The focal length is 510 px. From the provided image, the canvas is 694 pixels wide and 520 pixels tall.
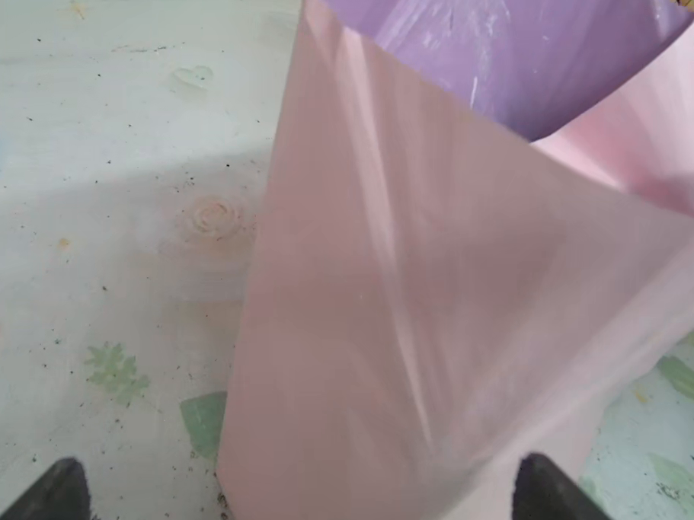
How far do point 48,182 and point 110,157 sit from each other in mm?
43

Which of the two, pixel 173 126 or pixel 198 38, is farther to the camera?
pixel 198 38

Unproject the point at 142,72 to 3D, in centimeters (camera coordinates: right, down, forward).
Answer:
(-17.1, -14.6, 39.8)

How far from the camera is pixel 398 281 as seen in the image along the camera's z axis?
11.0cm

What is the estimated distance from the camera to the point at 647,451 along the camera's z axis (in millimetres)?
311

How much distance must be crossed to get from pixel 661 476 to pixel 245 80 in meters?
0.38

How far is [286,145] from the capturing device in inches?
4.71

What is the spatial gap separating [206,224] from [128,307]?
72mm

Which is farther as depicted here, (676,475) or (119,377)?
(676,475)

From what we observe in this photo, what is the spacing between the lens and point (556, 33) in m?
0.17

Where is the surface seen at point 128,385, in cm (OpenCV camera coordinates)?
(-10.4, 5.4, 24.2)

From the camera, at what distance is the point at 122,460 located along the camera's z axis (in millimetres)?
222

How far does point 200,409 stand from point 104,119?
0.720 ft

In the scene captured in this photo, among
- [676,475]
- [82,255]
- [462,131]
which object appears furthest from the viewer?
[676,475]

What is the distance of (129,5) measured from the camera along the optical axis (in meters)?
0.46

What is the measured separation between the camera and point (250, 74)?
440mm

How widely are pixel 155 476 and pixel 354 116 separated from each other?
0.18 m

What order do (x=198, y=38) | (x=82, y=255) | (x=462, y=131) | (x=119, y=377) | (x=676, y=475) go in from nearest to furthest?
(x=462, y=131)
(x=119, y=377)
(x=82, y=255)
(x=676, y=475)
(x=198, y=38)

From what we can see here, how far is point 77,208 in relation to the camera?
29.5 cm

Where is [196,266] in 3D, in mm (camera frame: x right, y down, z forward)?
(-89, 2, 295)

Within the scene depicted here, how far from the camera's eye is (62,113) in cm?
34.1

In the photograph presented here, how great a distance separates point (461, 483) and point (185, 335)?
0.18 m

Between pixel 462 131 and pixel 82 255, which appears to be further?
pixel 82 255
